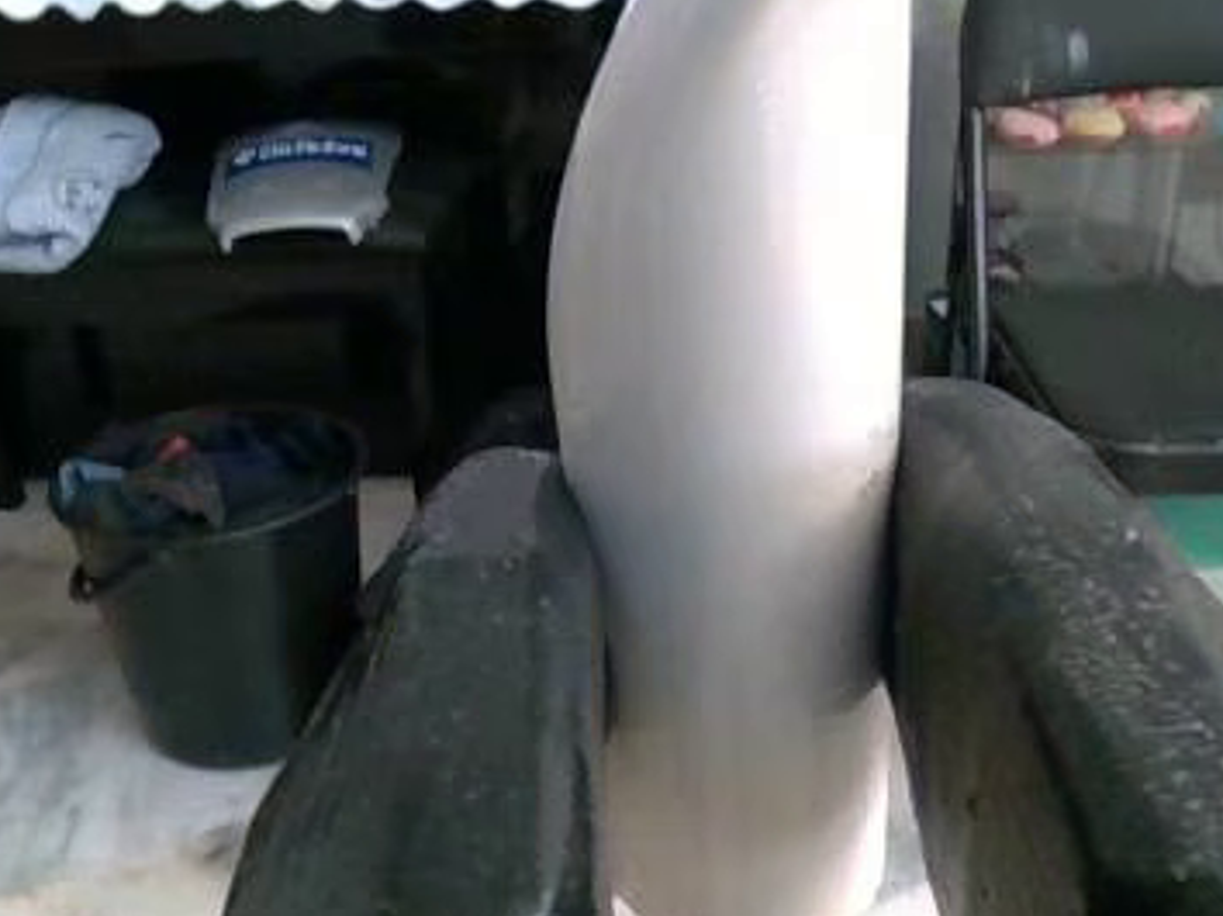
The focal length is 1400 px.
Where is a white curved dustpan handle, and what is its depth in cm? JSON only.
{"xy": [723, 323], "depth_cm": 7.9}
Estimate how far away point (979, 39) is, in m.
1.116
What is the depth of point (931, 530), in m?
0.084
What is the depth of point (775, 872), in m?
0.101
